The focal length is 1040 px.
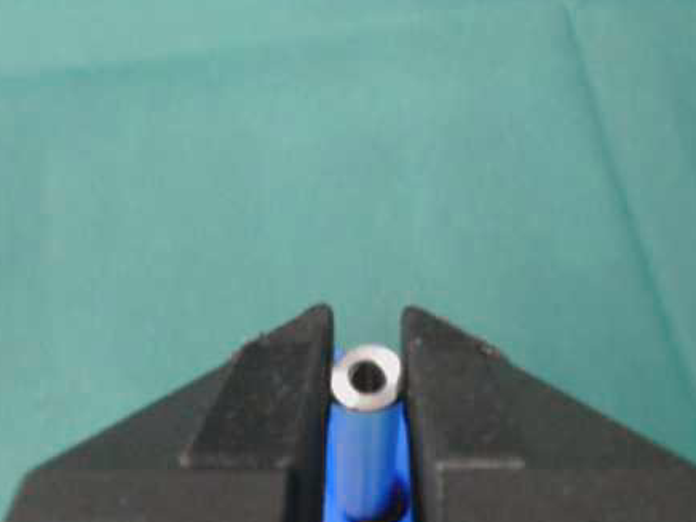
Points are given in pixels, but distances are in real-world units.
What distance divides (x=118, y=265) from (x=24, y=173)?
0.044 m

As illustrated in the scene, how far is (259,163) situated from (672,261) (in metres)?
0.119

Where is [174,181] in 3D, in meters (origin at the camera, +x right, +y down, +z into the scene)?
(-0.050, -0.023, 0.300)

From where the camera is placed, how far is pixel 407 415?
0.143 m

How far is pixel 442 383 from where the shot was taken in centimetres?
11.8

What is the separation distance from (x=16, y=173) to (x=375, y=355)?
0.627 feet

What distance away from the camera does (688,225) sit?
0.932 ft

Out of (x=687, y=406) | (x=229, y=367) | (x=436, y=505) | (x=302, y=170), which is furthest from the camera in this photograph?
(x=302, y=170)

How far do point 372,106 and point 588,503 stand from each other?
9.17 inches

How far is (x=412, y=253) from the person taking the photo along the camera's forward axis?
284 mm

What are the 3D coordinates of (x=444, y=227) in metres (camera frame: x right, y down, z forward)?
(0.027, -0.009, 0.287)

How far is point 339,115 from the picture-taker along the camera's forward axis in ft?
1.014

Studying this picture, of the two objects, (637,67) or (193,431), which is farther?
(637,67)

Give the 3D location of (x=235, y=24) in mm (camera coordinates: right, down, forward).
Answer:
(-35, -74, 329)

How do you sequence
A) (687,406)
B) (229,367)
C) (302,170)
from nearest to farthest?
(229,367) < (687,406) < (302,170)

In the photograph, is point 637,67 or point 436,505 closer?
point 436,505

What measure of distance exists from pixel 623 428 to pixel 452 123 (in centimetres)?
20.9

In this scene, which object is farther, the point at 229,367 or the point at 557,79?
the point at 557,79

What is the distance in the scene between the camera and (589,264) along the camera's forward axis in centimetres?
27.9

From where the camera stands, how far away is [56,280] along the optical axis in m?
0.284

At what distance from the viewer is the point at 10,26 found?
13.11 inches

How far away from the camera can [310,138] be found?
0.305 metres
